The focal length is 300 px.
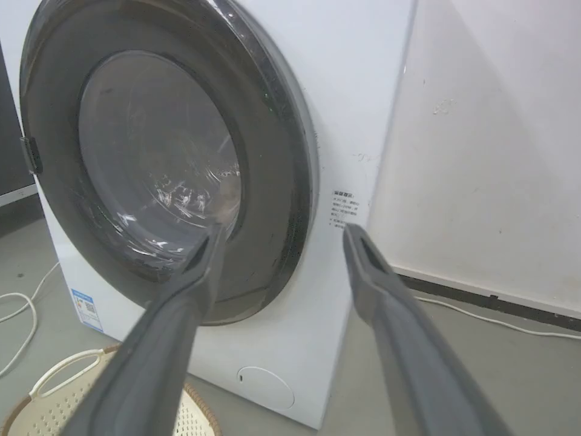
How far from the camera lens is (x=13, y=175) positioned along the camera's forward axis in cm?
100.2

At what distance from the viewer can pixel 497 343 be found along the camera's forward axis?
2.618ft

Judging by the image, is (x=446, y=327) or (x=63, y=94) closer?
(x=63, y=94)

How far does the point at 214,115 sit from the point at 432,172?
644 millimetres

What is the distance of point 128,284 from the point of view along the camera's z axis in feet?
1.624

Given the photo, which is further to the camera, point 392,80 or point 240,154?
point 240,154

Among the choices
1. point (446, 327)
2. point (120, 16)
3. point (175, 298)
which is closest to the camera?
point (175, 298)

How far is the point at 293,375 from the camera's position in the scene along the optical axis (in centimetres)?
50.1

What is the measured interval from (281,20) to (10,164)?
3.995 feet

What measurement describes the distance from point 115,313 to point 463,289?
37.05 inches

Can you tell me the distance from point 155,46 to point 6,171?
42.91 inches

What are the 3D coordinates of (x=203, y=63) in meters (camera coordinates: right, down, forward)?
(-0.091, -0.160, 0.297)

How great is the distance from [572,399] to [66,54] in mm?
1174

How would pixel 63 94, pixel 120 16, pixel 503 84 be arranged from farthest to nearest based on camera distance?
pixel 503 84 → pixel 63 94 → pixel 120 16

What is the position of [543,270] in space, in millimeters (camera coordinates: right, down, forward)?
(690, 145, 817)

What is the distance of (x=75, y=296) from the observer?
65.4cm

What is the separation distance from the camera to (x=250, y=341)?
1.649 feet

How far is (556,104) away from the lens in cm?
66.6

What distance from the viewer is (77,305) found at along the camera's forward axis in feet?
2.199

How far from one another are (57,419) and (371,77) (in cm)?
68.7

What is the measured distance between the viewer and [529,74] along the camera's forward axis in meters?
0.659

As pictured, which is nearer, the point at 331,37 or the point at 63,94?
the point at 331,37

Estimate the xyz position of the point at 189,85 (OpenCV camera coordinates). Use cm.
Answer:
(-13.1, -17.1, 37.0)
